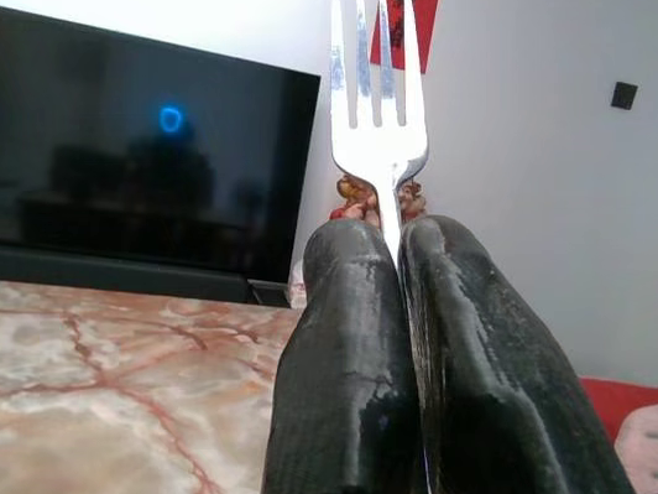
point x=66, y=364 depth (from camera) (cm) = 54.3
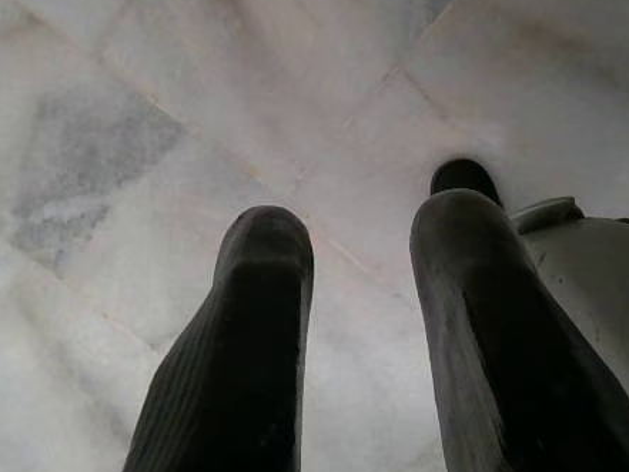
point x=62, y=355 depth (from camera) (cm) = 73.7
